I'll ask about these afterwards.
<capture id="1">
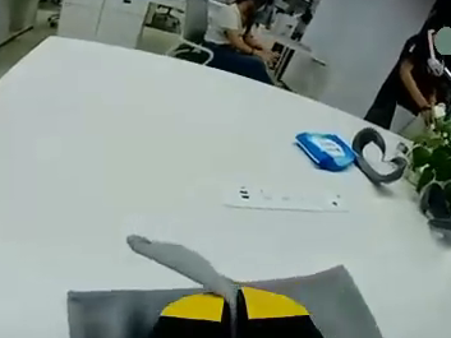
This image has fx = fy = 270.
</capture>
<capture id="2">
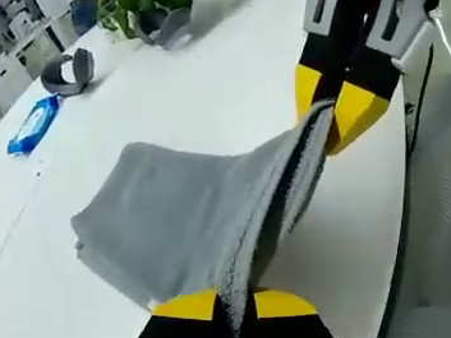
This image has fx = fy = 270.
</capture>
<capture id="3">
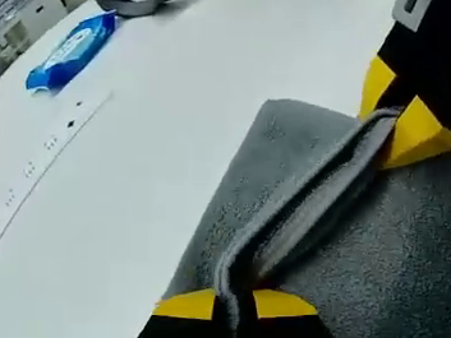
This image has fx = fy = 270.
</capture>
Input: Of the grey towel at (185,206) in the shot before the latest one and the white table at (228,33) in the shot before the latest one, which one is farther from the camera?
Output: white table
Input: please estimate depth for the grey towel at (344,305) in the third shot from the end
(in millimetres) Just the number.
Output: 307
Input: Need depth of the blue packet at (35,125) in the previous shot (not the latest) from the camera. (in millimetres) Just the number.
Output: 541
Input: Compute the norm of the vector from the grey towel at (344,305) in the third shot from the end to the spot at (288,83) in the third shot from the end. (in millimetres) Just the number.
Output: 3840
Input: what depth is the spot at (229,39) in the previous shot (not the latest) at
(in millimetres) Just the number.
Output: 534
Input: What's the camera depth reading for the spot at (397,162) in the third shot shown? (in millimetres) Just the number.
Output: 112
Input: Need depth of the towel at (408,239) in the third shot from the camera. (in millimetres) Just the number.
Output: 104
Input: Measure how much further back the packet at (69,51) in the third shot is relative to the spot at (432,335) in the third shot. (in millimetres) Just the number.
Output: 276
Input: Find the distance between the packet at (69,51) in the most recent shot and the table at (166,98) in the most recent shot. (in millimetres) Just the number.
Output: 251
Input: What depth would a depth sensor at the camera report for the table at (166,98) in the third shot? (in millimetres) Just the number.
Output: 249
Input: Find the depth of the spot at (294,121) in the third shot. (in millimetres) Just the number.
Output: 163
